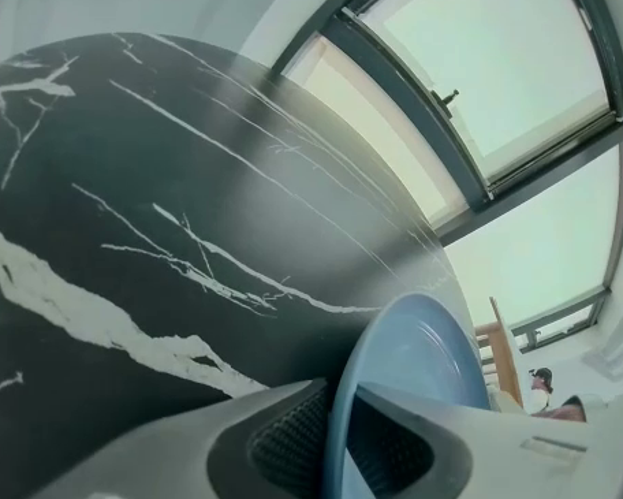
How far does the spot at (303, 260) lie from the point of view of this shot? In cm, please. Number only.
Answer:
14.4
is the camera less than 10 cm away from the spot at (353, 189)
Answer:
no
Depth estimate for the spot at (152, 246), please. In cm, please. Number only.
Answer:
8.8
The spot at (198, 164): more than 6 cm from the lens or not?
Answer:
yes
I want to know how far the spot at (309, 398) is from the camera. In cm, please. Number only.
Answer:
7.7
Estimate the camera's range to the spot at (377, 138). In cm, please. Number only.
Answer:
71.4
What's the camera's distance to the spot at (515, 315)? In cm, please. Number only.
Answer:
121.1
I'd like to know the distance between the spot at (353, 189) and the spot at (198, 164). In cm, please. Number only.
Answer:
18.9
